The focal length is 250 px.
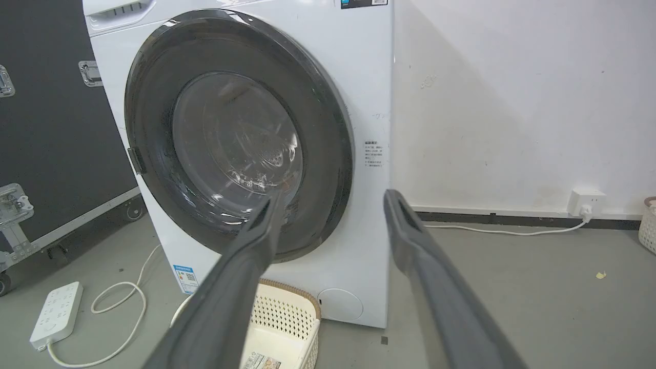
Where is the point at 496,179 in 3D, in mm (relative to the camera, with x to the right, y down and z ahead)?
(634, -14, 925)

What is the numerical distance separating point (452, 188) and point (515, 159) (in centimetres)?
23.6

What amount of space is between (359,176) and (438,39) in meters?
0.644

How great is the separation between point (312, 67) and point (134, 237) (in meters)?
1.257

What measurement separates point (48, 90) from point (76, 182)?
361mm

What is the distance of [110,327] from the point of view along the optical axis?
70.8 cm

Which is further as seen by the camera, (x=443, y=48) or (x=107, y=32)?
(x=443, y=48)

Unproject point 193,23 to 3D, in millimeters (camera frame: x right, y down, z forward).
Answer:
(-212, -255, 393)

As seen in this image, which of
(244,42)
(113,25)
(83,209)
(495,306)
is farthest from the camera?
(83,209)

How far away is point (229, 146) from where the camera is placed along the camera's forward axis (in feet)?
1.821

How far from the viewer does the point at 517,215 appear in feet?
3.109

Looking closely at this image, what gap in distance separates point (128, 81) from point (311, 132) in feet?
1.279

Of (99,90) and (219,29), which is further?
(99,90)

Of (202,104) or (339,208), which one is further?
(202,104)

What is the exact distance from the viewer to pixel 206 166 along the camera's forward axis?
589mm

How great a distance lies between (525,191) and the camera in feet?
3.021

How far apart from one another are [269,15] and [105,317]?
3.167ft

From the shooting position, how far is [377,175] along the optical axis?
45.3 cm

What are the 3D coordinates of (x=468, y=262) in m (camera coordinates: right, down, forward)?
(0.476, 0.266, 0.831)

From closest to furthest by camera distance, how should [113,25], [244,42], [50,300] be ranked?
[244,42] < [113,25] < [50,300]

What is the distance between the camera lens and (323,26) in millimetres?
384

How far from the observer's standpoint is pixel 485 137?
88.1 centimetres

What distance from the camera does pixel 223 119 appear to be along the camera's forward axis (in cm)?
52.4
